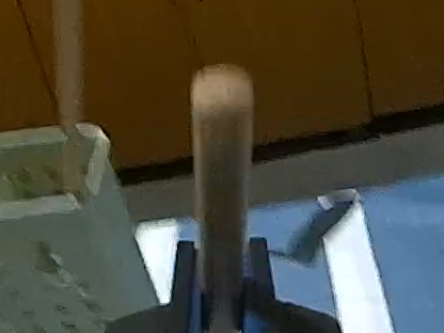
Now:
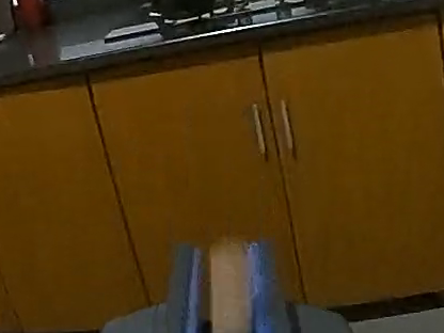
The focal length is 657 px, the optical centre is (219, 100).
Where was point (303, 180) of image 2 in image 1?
[209, 22]
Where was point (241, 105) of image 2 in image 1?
out of view
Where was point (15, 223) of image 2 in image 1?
out of view
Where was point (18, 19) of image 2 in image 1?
out of view
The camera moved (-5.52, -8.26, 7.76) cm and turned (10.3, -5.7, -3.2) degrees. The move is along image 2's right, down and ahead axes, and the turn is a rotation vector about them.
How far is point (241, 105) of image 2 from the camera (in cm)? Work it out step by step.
In image 1: out of view, so can't triangulate
Depth ~ 140.8 cm
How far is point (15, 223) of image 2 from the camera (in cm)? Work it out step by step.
In image 1: out of view, so can't triangulate
Depth ~ 157.0 cm
